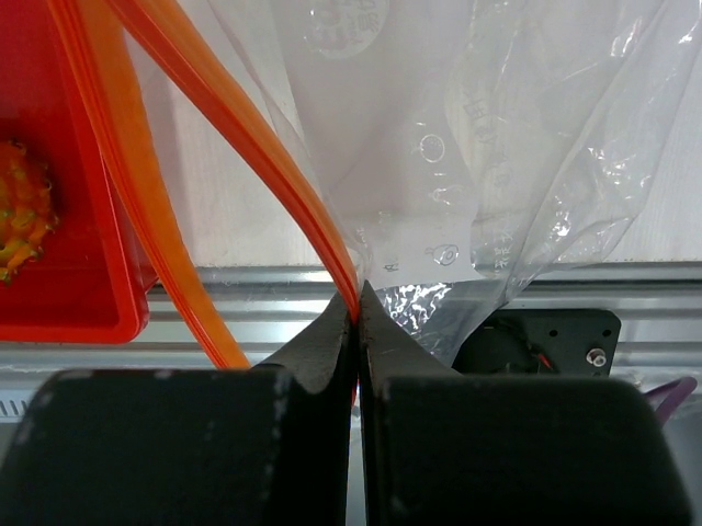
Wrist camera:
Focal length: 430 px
**Find the depth of the zip-top bag at <528, 143>. Use m. Leave out the unit.**
0.297

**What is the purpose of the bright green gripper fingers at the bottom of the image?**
The gripper fingers are black rather than bright green, and they are closed together at the center of the image.

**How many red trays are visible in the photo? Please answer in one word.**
One

**Depth to point <366, 36>, please. Use m. Leave out the unit.**
0.280

**Along the camera's depth axis, how much farther is point <567, 106> than point <468, 436>? Use m. Leave out the unit.**
0.257

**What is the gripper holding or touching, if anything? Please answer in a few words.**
A clear plastic bag with an orange edge

**What's the range from the camera to point <611, 88>? Use m. Leave out the unit.**
0.283

